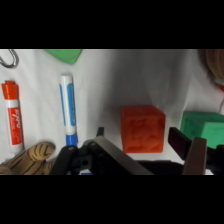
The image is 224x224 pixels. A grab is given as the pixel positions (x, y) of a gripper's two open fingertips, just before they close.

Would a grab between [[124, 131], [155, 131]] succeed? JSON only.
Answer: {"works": false, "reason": "too_narrow"}

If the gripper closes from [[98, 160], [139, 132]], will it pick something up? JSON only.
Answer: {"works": false, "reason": "finger_hits_object"}

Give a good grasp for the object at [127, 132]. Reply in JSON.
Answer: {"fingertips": [[118, 140], [164, 112]]}

